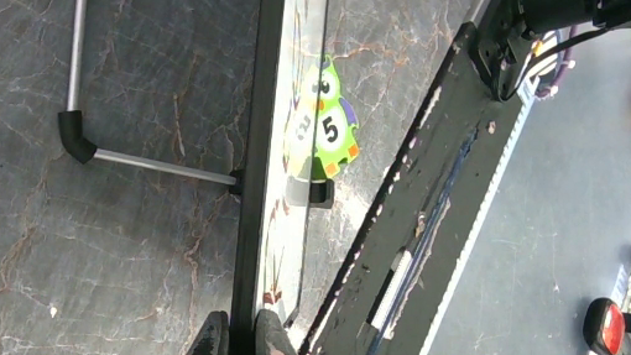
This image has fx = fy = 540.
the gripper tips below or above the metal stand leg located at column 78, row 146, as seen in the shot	Below.
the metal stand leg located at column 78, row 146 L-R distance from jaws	Left by 8.1 cm.
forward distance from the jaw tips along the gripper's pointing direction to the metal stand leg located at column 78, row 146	12.7 cm.
